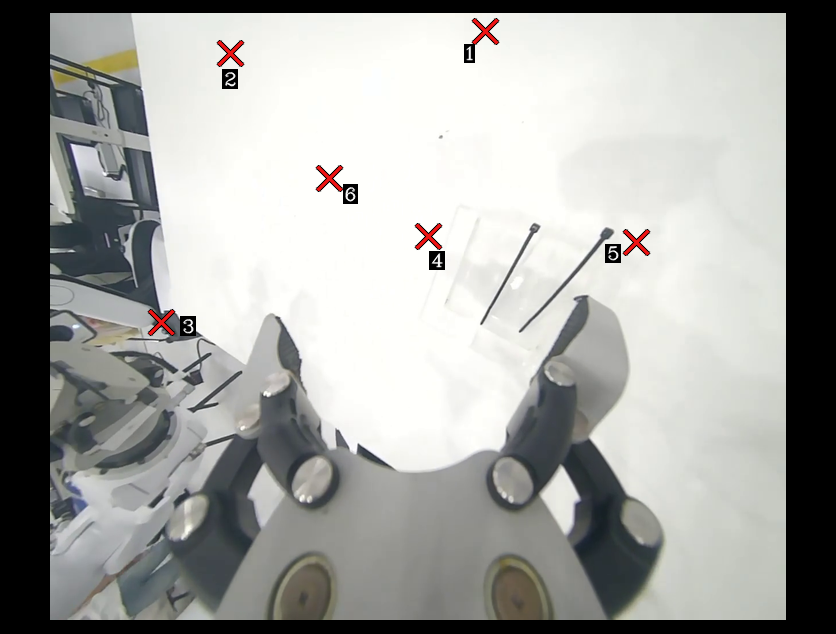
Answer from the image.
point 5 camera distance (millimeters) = 164
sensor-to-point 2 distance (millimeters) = 295
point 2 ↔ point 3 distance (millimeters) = 1794
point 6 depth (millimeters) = 268
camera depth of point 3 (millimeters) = 1472
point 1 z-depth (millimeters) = 173
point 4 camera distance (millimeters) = 231
